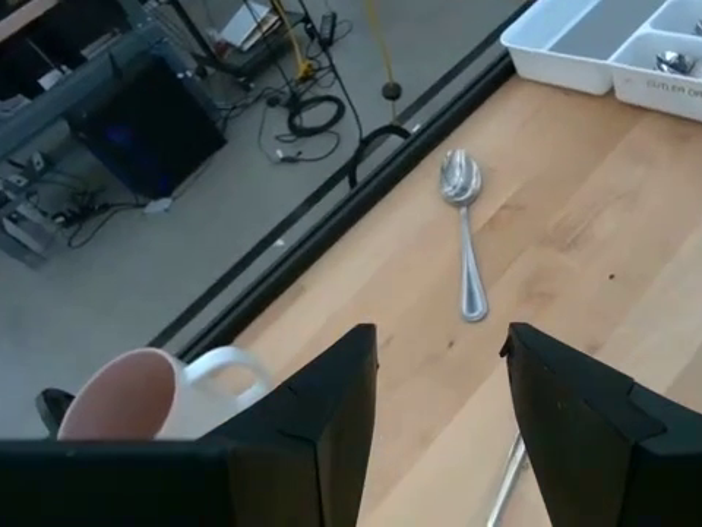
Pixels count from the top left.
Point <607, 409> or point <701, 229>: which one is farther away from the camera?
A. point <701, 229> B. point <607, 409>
A. point <701, 229>
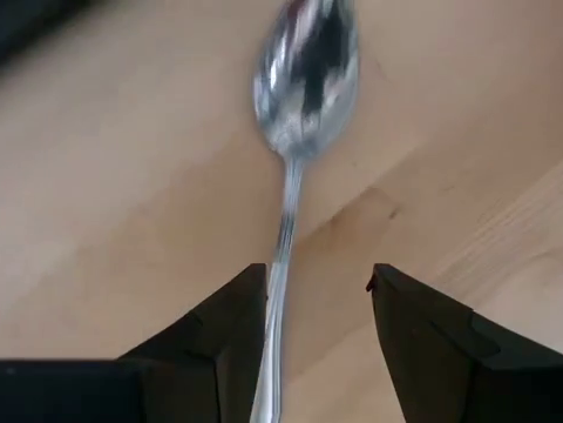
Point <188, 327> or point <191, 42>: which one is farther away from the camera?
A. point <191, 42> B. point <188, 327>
A. point <191, 42>
